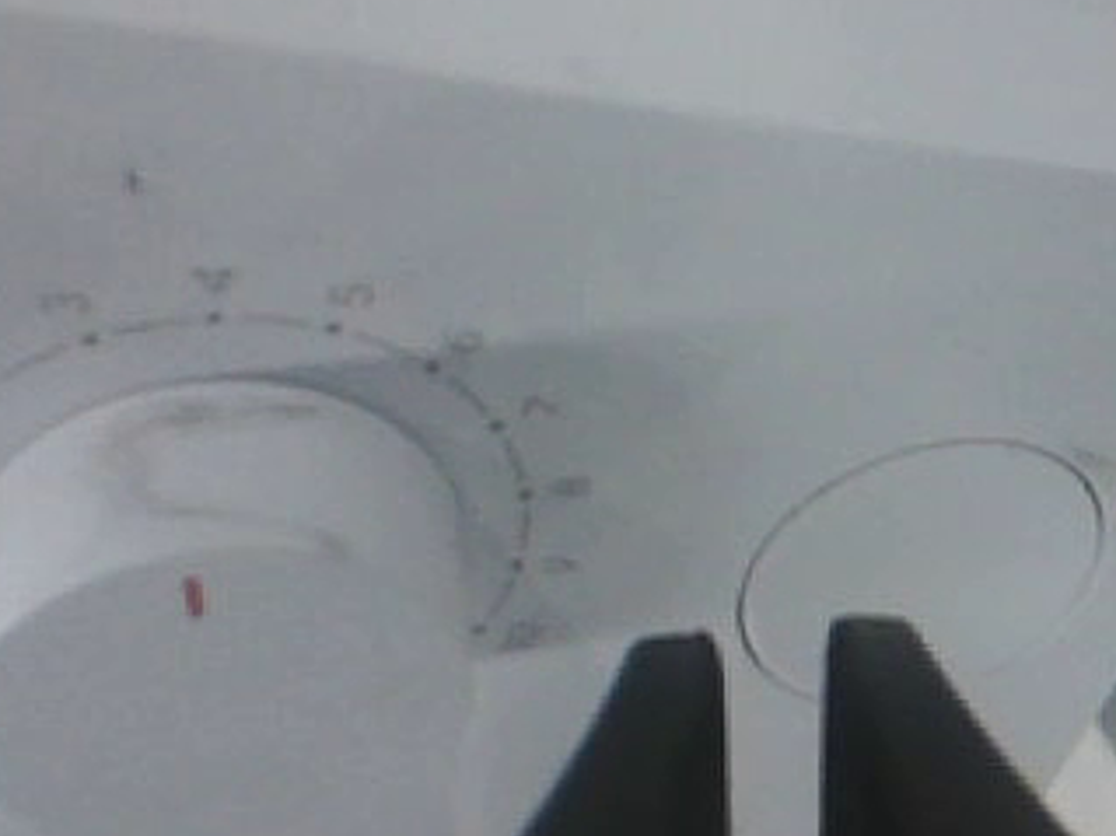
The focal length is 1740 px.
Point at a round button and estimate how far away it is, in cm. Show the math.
Location: (928, 561)
Opposite edges: (746, 653), (1092, 494)
Span in the image = √((1092 - 746)² + (653 - 494)²) = 381 px
Actual span ≈ 3.5 cm
Distance = focal length · actual span / span in the image = 1740 · 3.5 / 381 = 16.0 cm
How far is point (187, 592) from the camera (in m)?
0.118
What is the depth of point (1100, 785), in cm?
21.1
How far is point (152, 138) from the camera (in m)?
0.115
